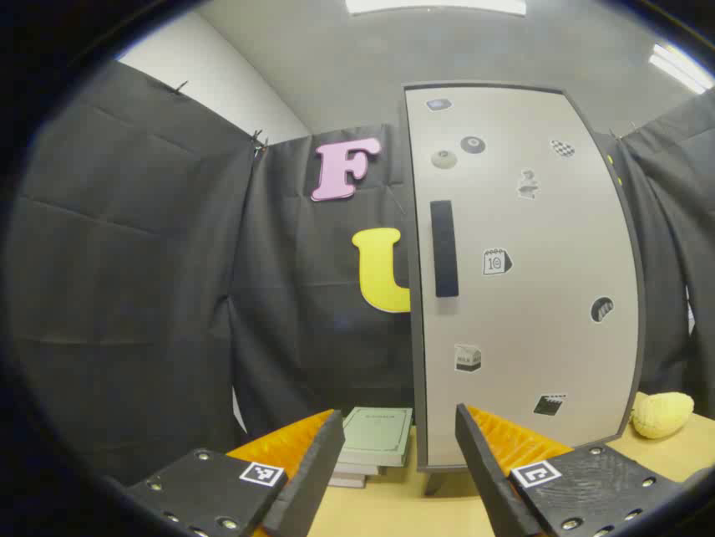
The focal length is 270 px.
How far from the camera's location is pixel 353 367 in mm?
842

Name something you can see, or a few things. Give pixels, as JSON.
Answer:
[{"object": "worktop", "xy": [401, 517]}]

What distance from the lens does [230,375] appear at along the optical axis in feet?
2.89

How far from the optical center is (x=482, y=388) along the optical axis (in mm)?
296

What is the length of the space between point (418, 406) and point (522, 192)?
383 millimetres

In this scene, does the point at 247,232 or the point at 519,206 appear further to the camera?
the point at 247,232

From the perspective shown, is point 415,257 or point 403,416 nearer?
point 415,257

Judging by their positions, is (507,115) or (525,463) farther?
(507,115)

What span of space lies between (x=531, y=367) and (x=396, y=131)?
115.3cm

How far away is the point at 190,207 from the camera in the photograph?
2.847ft

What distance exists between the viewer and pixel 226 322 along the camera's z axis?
93.9 cm

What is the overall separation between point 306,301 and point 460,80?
0.87m

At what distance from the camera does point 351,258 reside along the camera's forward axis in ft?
3.04

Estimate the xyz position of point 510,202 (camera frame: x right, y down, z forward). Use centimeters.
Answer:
(21.3, -11.1, 32.4)

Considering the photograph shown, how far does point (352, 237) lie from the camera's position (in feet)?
3.11

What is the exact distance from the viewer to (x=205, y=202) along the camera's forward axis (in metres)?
0.93

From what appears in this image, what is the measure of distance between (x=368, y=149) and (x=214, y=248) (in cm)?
77.9

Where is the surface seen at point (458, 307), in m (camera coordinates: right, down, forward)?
(0.132, 0.058, 0.329)
